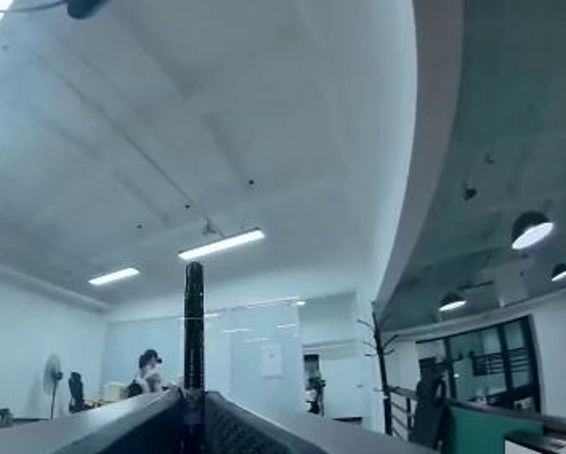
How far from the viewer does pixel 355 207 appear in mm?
3882

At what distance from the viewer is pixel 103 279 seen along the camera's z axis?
3498 millimetres

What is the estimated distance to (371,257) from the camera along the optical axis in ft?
11.807

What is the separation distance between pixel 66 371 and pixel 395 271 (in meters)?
6.247

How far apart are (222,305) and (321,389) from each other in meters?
3.329

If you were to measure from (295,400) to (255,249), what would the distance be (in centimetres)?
265.5

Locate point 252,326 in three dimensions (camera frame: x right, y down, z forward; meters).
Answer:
(-0.438, 1.619, 3.771)

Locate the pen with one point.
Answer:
(191,353)

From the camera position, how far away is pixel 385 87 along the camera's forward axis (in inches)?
53.05

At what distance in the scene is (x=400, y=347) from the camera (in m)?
5.862

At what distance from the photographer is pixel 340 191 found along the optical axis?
158.83 inches

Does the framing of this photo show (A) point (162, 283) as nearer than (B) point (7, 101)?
No

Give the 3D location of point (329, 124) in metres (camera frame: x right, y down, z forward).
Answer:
(0.606, -1.257, 3.110)

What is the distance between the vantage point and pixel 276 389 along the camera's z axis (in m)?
3.136

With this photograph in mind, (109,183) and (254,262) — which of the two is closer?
(109,183)

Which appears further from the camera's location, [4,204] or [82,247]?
[82,247]

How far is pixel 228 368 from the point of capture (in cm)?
343.4

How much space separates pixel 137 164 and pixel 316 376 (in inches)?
240.15
